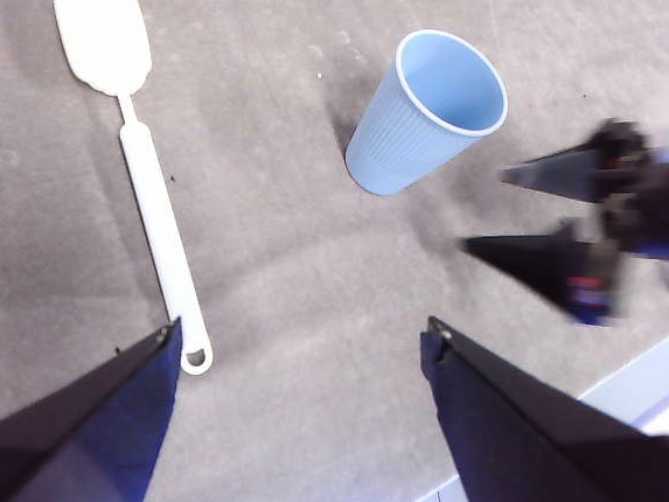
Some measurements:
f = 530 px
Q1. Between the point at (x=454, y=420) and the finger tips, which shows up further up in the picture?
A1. the finger tips

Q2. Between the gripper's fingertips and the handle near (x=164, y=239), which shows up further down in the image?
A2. the gripper's fingertips

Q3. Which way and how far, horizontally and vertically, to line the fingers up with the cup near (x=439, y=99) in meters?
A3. right: 0.098 metres, up: 0.025 metres

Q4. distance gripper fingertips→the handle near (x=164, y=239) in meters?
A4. 0.215 metres

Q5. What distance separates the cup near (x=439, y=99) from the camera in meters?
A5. 0.386 metres

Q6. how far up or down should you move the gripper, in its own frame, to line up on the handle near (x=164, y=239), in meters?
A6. down: 0.049 metres

